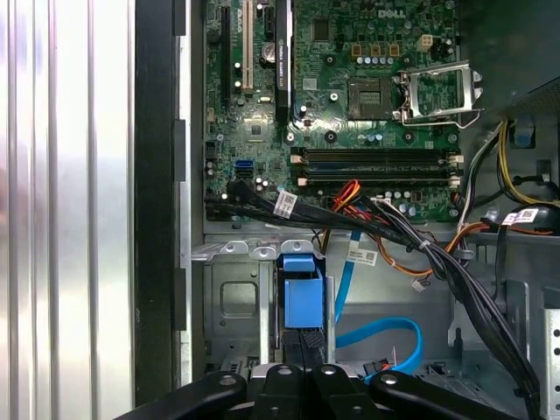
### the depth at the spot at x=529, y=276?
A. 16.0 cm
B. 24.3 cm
B.

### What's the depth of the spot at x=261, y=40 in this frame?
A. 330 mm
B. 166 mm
A.

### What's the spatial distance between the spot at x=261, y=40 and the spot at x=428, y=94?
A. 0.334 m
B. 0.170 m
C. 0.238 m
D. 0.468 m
B.

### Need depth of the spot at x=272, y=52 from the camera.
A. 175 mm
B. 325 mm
B.

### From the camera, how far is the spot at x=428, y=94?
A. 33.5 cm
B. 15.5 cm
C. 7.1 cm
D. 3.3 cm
A.

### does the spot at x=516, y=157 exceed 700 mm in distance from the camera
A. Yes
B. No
B.

